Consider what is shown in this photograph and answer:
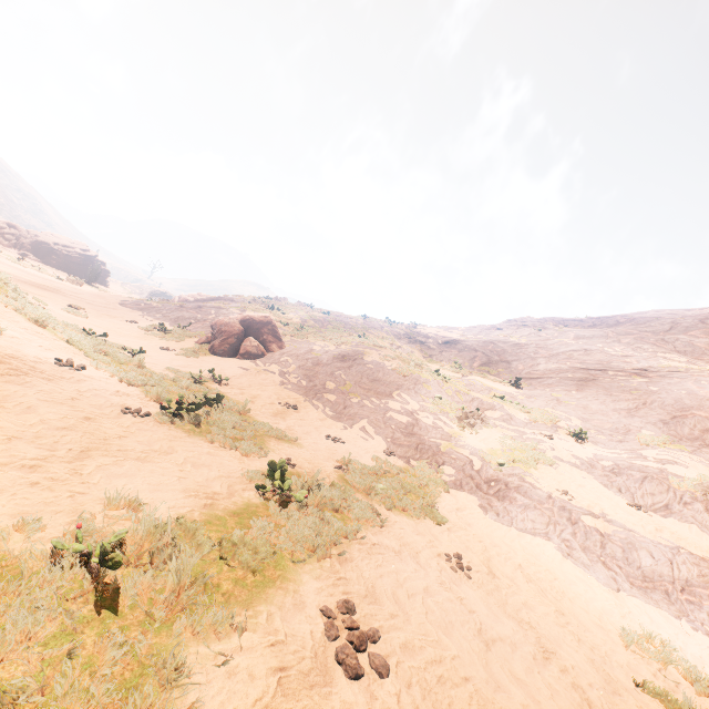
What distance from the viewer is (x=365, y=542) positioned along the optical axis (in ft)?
17.8

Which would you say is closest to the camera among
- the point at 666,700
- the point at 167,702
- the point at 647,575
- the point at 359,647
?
the point at 167,702

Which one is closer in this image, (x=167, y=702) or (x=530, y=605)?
(x=167, y=702)

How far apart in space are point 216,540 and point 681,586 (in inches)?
355

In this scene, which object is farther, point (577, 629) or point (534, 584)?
point (534, 584)

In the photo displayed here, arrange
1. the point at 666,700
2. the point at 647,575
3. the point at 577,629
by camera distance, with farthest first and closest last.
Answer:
the point at 647,575 → the point at 577,629 → the point at 666,700

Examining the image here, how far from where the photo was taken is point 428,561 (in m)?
5.72

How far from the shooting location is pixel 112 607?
2.64 metres

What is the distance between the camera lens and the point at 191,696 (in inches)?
90.1

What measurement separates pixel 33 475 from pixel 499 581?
22.2 feet

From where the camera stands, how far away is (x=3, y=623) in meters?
2.24

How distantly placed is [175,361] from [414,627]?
1319 cm

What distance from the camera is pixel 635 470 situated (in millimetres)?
10945

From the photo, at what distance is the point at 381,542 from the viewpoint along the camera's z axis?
225 inches

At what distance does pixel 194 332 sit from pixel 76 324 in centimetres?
684

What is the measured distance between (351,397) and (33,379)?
10.3m

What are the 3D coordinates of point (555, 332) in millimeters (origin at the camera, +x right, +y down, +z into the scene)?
(17840, -1917, 31453)

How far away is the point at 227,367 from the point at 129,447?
1051cm

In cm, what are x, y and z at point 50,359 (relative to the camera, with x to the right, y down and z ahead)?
(-619, 10, 721)

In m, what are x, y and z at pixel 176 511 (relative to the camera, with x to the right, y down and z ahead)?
(-2.11, 1.86, 4.21)

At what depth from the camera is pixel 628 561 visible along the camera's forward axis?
7562 mm

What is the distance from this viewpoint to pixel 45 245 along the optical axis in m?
49.7

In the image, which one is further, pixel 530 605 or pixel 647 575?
pixel 647 575
